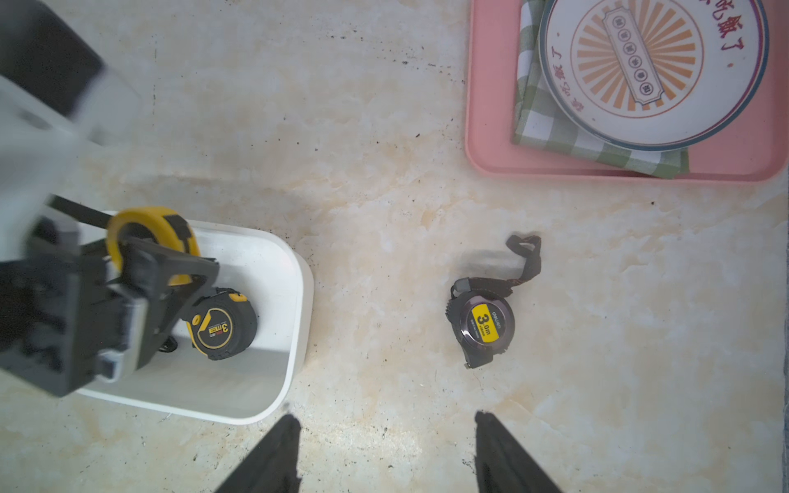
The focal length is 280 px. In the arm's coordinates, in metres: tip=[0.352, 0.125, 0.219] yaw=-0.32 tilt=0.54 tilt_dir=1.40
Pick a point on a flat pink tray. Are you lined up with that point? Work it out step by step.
Flat pink tray: pixel (486, 127)
Going straight down, the gripper lands at: (407, 326)
Gap right in the image: about 0.085 m
Gap up in the image: about 0.199 m
Image right, in the arm's axes = (cos(yaw), sin(yaw)) = (cos(-0.32), sin(-0.32)) = (0.949, -0.315)
Image up, in the arm's axes = (-sin(yaw), cos(yaw)) = (0.315, 0.949)
Move = gap right * image right + gap up * image up = 0.085 * (0.949, -0.315) + 0.199 * (0.315, 0.949) = (0.143, 0.162) m
Goal = tip + move = (0.352, 0.125) + (0.143, 0.162) = (0.495, 0.287) m
Length of the move = sqrt(0.143^2 + 0.162^2) = 0.216 m
Lined up (within 0.02 m)? 0.216 >= 0.02, so no
